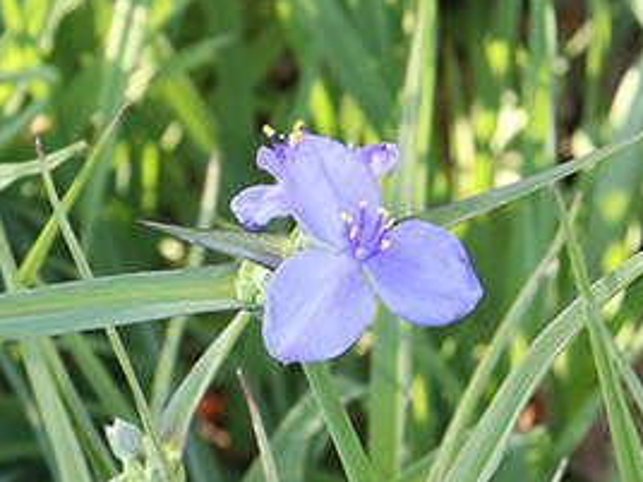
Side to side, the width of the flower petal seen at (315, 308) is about 1.6 cm.
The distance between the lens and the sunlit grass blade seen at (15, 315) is 39.9 cm.
